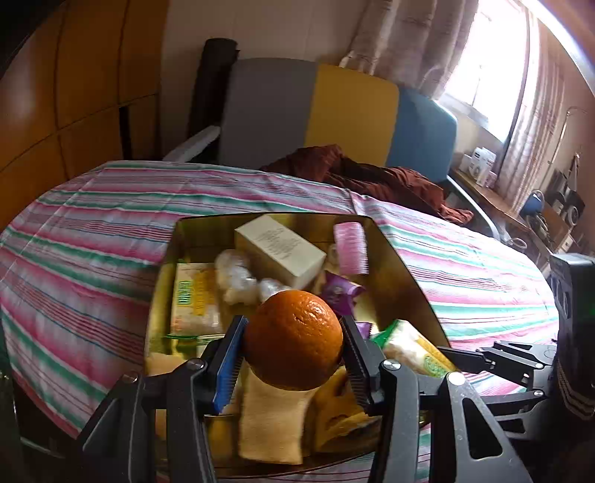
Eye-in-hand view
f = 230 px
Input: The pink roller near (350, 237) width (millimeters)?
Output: 38
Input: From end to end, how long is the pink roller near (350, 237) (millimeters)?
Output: 64
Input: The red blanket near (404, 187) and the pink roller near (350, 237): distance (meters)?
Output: 0.441
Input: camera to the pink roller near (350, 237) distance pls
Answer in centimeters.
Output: 26.9
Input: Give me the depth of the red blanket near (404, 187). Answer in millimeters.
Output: 582
